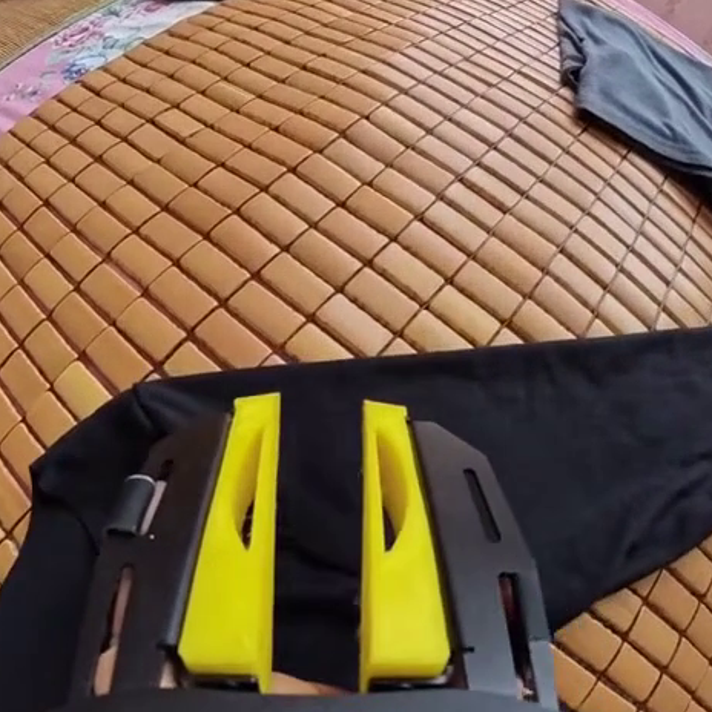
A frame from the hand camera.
How far away from the viewer does the point at <92, 79> sit? No need to be exact. Don't use digits. -> Thirty-one centimetres
depth from camera for the point at <356, 269>
No need to be exact. Don't use digits. -> Twenty-five centimetres
Distance, the point at <229, 381> to the point at <566, 365>? No need to be exact. Don't use digits. -> Nineteen centimetres
How far would I have to move to get from the point at <533, 108> to the point at <92, 79> in a straight line? No need to be exact. Don't use digits. -> Thirty-nine centimetres
Find the distance between the point at <566, 365> and the camera. No need to be exact. Don't use digits. -> Twenty-three centimetres
More than 10 centimetres between the camera and the point at <229, 381>? -> Yes
